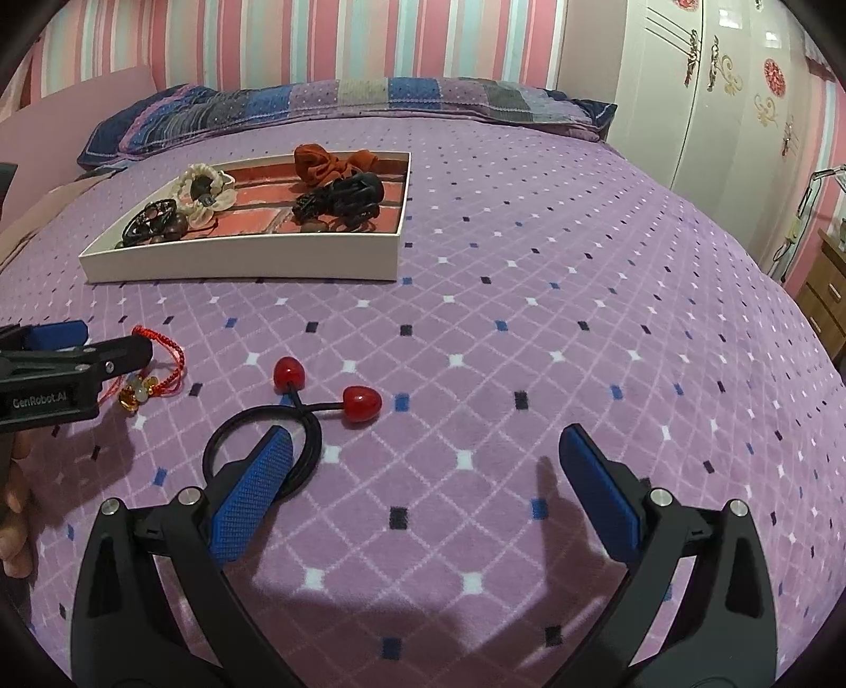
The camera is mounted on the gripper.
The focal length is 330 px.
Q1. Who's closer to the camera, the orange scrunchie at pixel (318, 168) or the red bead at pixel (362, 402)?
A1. The red bead.

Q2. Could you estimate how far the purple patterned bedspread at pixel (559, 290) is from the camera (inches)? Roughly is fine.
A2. 8 in.

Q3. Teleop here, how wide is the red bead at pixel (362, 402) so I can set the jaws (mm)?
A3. 16 mm.

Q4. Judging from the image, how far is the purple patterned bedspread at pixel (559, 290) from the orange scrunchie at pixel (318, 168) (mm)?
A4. 270 mm.

